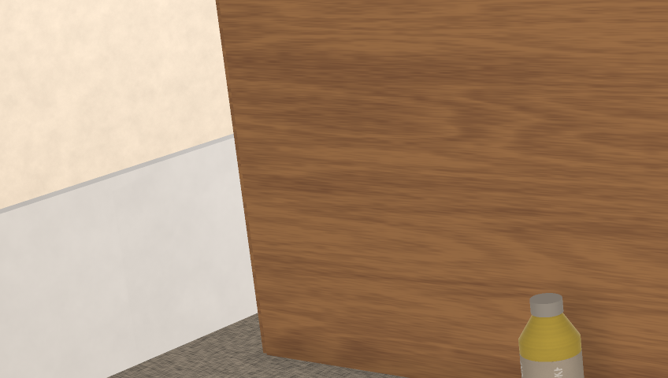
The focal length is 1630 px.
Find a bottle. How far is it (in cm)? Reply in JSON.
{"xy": [550, 341], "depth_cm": 148.2}
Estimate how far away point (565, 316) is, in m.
1.50
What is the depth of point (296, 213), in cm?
171.7
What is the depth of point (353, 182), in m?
1.66
